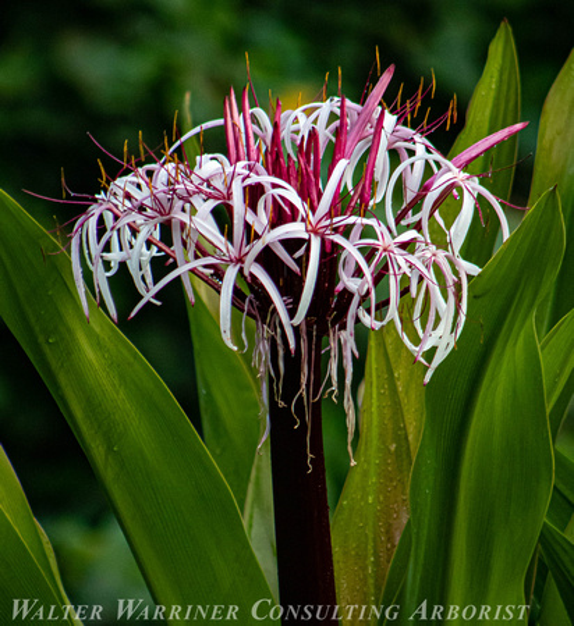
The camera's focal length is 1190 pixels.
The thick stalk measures 0.030 metres across.
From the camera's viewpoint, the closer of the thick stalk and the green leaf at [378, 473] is the thick stalk.
